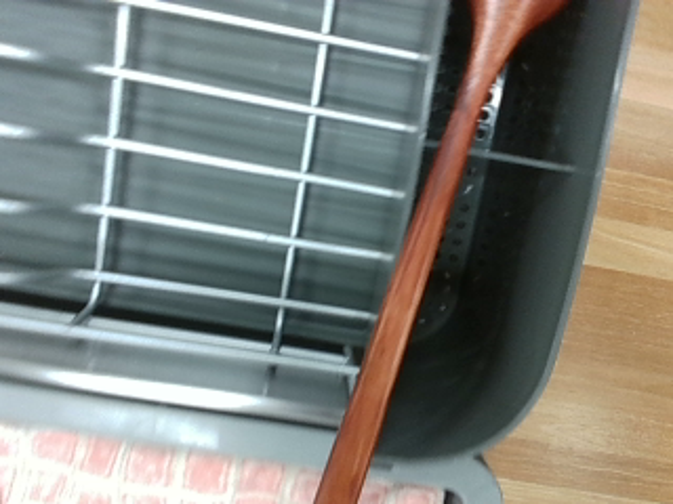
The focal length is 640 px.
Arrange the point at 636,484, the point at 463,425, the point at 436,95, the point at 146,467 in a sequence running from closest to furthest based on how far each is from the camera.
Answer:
1. the point at 463,425
2. the point at 146,467
3. the point at 436,95
4. the point at 636,484

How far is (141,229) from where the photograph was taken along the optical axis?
0.31 metres

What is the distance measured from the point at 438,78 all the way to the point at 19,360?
0.668 ft

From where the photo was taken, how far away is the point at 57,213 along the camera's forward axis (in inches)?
12.06

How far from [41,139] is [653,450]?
373 millimetres

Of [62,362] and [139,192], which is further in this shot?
[139,192]

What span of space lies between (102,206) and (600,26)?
21.3cm

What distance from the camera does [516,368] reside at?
0.720ft

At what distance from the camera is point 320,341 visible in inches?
12.37

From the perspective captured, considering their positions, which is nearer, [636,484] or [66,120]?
[66,120]

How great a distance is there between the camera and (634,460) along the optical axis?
38.3 cm

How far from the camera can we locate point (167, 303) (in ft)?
1.02

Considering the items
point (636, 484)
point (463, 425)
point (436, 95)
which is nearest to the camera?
point (463, 425)

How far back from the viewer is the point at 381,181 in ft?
1.00

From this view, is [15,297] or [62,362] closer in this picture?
[62,362]

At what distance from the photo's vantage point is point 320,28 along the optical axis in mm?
291

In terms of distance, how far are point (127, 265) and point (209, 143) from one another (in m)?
0.07

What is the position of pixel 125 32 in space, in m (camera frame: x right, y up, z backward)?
(-0.094, 0.093, -0.275)

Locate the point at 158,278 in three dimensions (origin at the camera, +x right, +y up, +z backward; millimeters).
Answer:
(-91, -13, -312)

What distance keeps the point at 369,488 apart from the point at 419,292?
0.374 feet

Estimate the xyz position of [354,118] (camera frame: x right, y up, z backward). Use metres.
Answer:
(0.003, 0.059, -0.285)

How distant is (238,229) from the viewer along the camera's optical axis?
0.964 ft

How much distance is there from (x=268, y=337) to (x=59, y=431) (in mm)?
96
